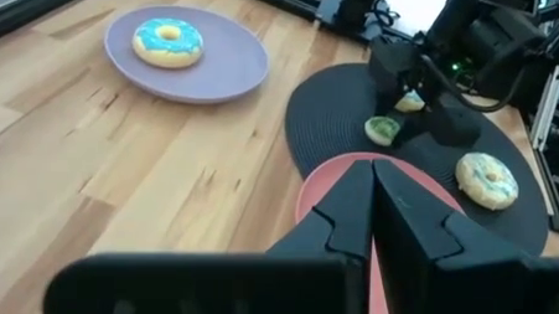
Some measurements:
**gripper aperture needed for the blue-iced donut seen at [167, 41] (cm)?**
8.0 centimetres

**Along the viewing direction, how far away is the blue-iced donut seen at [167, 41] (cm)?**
48.9 centimetres

